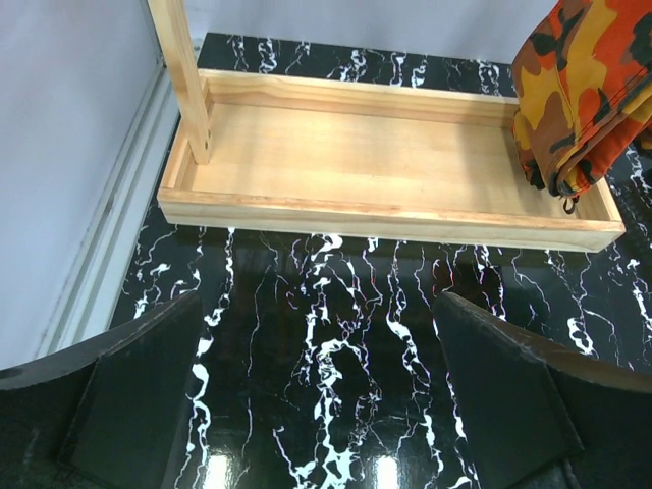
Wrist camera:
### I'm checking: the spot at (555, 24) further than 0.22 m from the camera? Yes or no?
yes

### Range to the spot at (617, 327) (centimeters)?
roughly 47.4 cm

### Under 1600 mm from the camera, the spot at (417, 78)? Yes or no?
yes

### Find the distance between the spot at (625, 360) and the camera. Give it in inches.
roughly 17.9 in

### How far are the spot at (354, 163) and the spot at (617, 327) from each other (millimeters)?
roughly 391 mm

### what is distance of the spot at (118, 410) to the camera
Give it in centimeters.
roughly 8.6 cm

